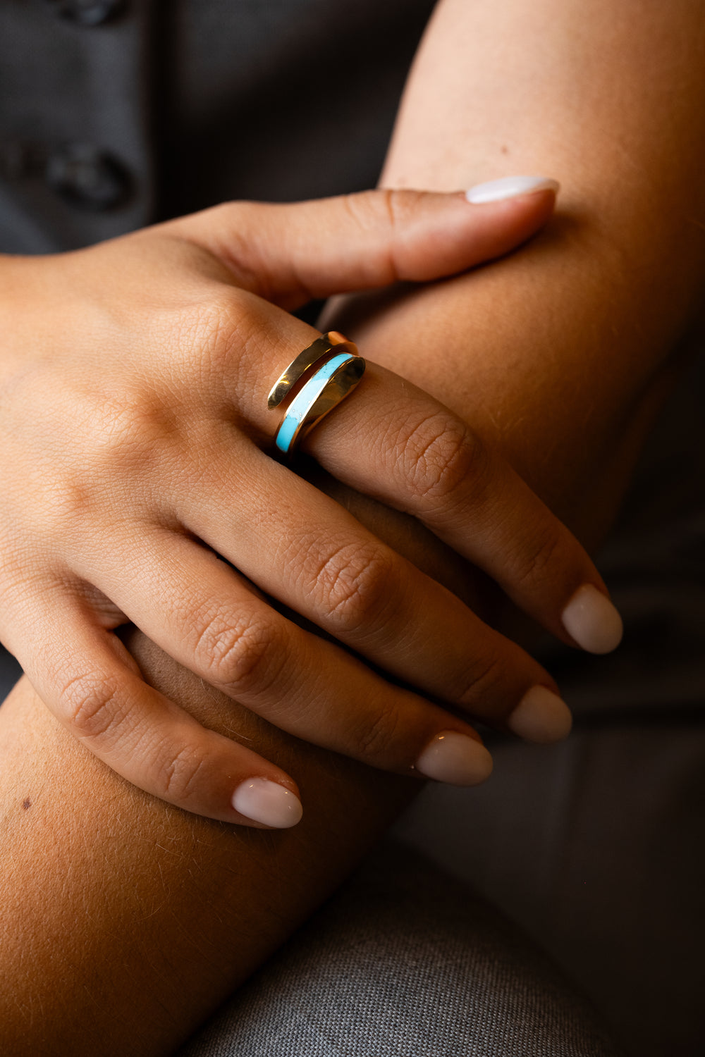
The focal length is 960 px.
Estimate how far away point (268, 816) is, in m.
0.129
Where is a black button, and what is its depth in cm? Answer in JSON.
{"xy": [88, 177], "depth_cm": 20.2}
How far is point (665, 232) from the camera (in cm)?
15.8
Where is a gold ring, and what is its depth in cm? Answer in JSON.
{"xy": [314, 386], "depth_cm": 13.0}
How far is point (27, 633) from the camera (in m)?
0.135
